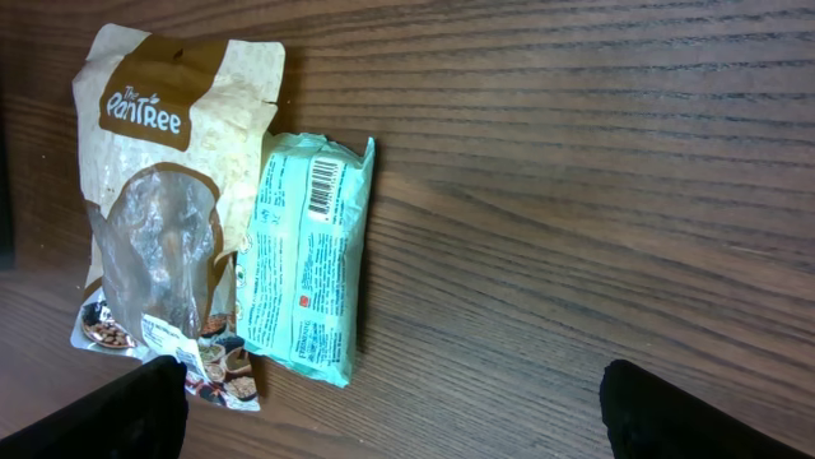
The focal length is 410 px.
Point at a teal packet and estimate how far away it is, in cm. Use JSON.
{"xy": [301, 247], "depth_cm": 20.1}
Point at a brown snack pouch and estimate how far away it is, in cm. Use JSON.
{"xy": [176, 97], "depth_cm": 20.9}
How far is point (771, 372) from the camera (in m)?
0.16
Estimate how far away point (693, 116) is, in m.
0.15
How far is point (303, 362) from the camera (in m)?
0.21
